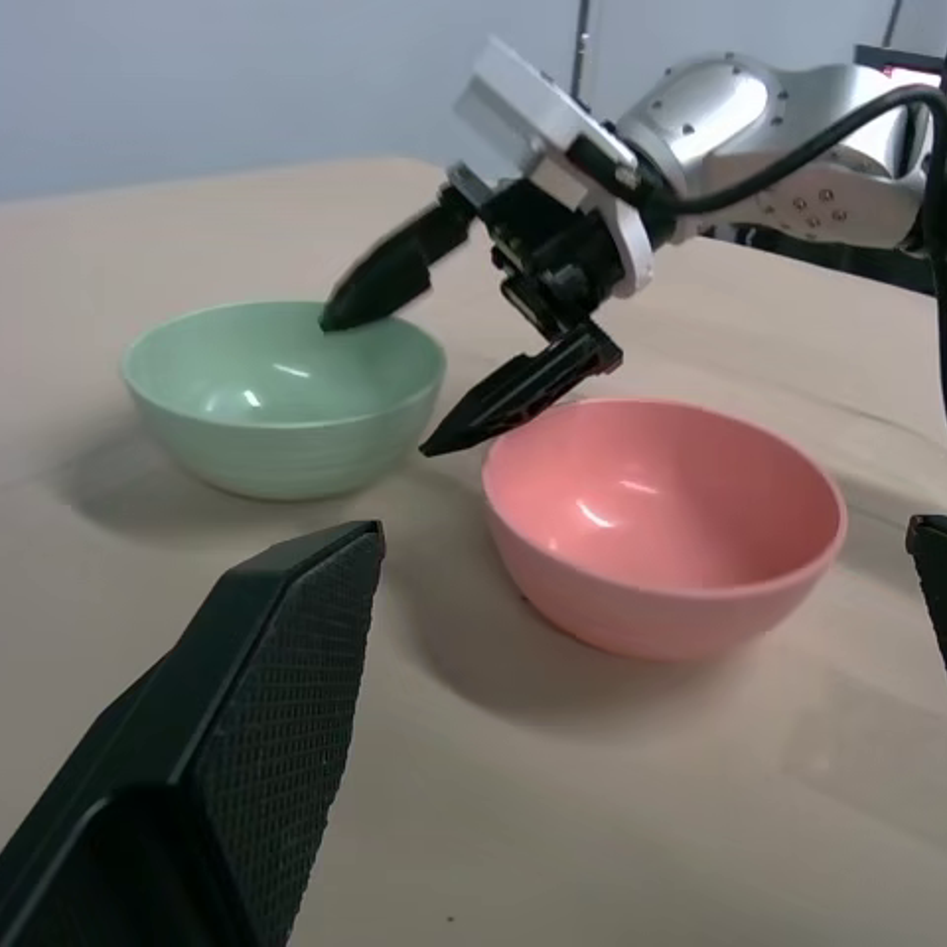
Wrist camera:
the small round pale mint-green bowl width, estimated	11 cm
the small round pale mint-green bowl depth	38 cm
